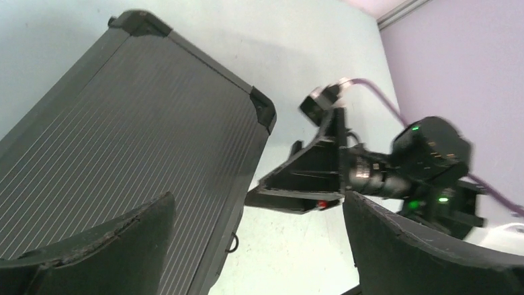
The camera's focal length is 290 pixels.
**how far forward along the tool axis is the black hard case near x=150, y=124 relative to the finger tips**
4.9 in.

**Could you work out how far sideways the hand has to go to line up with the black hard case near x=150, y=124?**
4.2 in left.

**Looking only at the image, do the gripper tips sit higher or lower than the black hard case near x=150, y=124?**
Lower.

